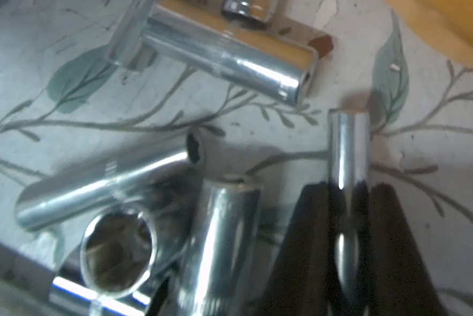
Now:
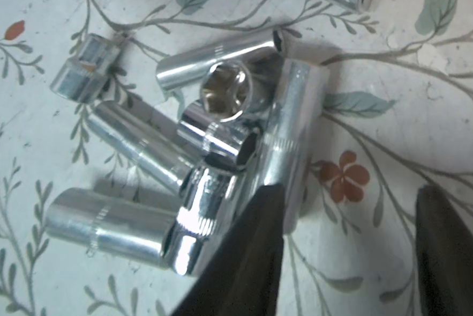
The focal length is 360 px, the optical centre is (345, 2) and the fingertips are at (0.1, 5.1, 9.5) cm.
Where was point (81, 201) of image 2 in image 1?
out of view
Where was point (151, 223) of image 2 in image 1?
out of view
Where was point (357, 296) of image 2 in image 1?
out of view
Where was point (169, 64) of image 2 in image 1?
[36, 194]
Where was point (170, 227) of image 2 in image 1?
out of view
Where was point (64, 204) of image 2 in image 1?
out of view
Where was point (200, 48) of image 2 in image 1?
[83, 165]
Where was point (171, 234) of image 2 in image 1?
out of view
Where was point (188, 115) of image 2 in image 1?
[67, 272]
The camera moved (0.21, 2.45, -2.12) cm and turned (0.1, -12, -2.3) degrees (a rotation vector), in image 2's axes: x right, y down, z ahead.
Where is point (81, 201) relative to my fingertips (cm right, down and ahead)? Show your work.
Same point in image 1: out of view, so can't triangulate
Depth by eye ~ 12.5 cm
Right of the camera ~ -9.2 cm
Down from the camera ~ 6.5 cm
From the fingertips = (right, down, depth) - fingertips = (-9.2, 6.5, 12.5) - (0.1, 5.1, 9.5) = (-9.3, 1.4, 3.0) cm
Is that point where the fingertips would close? no
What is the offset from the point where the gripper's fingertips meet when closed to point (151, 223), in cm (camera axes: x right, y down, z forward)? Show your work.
Same point in image 1: out of view, so can't triangulate
Depth by eye ~ 11.9 cm
Right of the camera ~ -6.4 cm
Down from the camera ~ 6.8 cm
From the fingertips = (right, down, depth) - fingertips = (-6.4, 6.8, 11.9) - (0.1, 5.1, 9.5) = (-6.5, 1.7, 2.4) cm
Is that point where the fingertips would close? no
